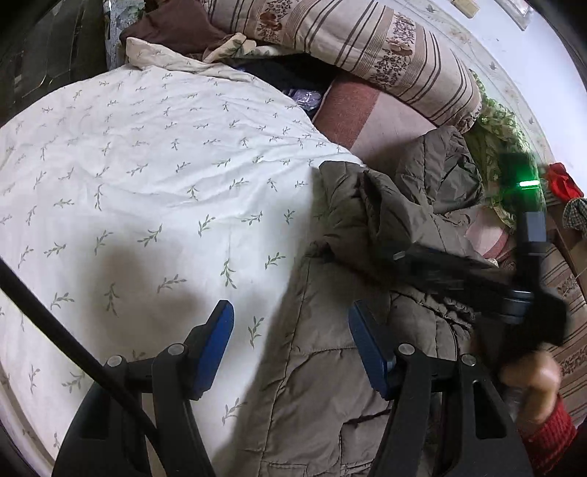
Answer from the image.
(1) Find the depth of the grey-brown quilted jacket @ (x=330, y=367).
A: 31 cm
B: 15 cm
Solution: B
(2) depth from camera for the pink blanket @ (x=367, y=114)
A: 390 cm
B: 44 cm
C: 91 cm
D: 188 cm
Solution: B
(3) Please tell me whether the white leaf-print duvet @ (x=147, y=184) or the surface at (x=313, y=78) is farther from the camera.
A: the white leaf-print duvet @ (x=147, y=184)
B: the surface at (x=313, y=78)
Solution: B
(4) What's the range from the camera to the surface at (x=356, y=254)?
A: 21 cm
B: 10 cm
C: 5 cm
D: 2 cm
Solution: A
(5) Please compare the surface at (x=332, y=357) and the surface at (x=345, y=98) and say which is nearer to the camera.
A: the surface at (x=332, y=357)
B: the surface at (x=345, y=98)
Solution: A
(6) Tell me the distance from the viewpoint to the surface at (x=286, y=244).
A: 106 cm
B: 51 cm
C: 24 cm
Solution: C
(7) Out of the surface at (x=373, y=90) and the surface at (x=128, y=217), which is closer in?
A: the surface at (x=128, y=217)
B: the surface at (x=373, y=90)
Solution: A
